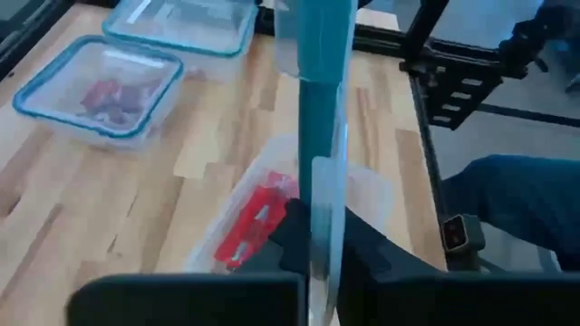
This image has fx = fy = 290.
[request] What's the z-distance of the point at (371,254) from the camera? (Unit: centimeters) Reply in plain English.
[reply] The distance from the camera to the point at (371,254) is 6.5 cm.
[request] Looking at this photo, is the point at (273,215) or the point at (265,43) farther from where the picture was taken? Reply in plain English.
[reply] Of the pair the point at (273,215) and the point at (265,43), the one farther out is the point at (265,43).
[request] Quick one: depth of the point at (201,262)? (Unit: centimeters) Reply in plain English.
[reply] The distance from the camera to the point at (201,262) comes out to 33.7 cm.
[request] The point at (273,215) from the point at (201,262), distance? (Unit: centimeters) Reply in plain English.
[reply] distance from the point at (273,215) to the point at (201,262) is roughly 9.9 cm
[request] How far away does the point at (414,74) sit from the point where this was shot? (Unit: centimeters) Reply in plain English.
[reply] The distance from the camera to the point at (414,74) comes out to 61.0 cm.
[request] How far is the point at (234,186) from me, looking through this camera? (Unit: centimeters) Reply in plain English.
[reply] Seen from the camera, the point at (234,186) lies at a depth of 40.2 cm.
